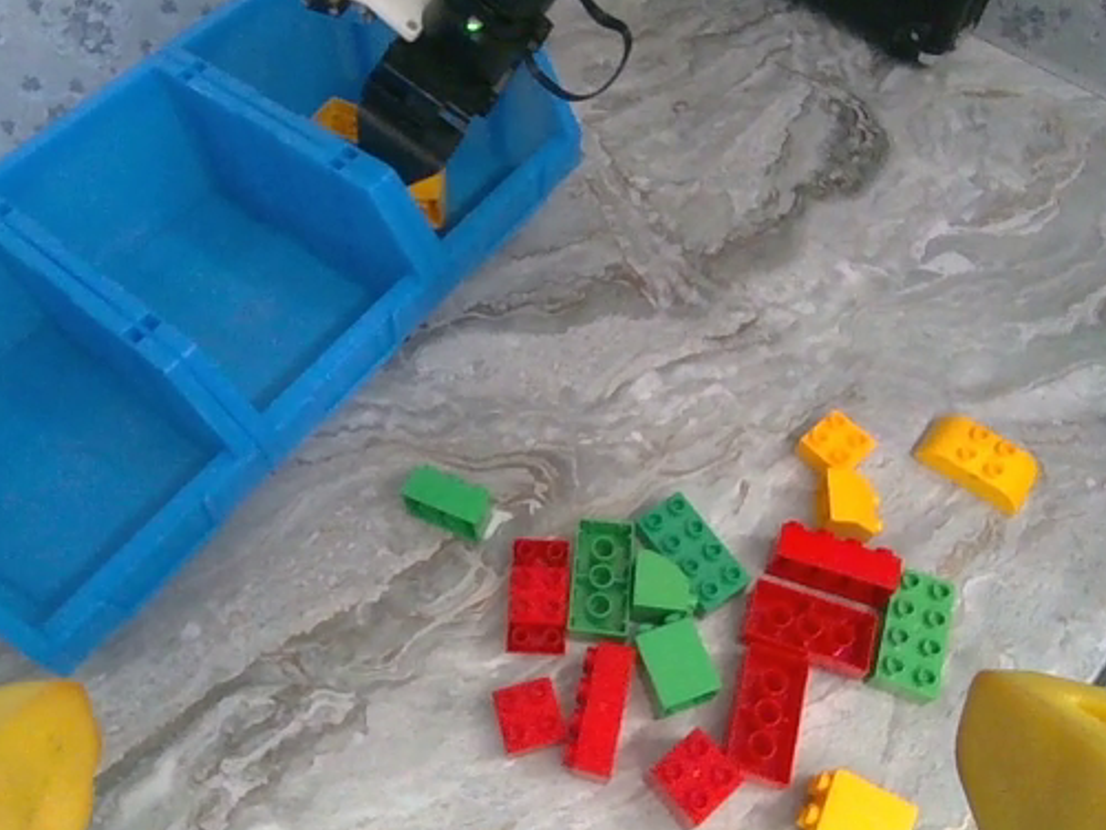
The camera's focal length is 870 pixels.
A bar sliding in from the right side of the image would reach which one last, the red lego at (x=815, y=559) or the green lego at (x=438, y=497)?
the green lego
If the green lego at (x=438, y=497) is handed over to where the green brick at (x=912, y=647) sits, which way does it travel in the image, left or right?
right
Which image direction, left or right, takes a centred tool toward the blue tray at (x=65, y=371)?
left
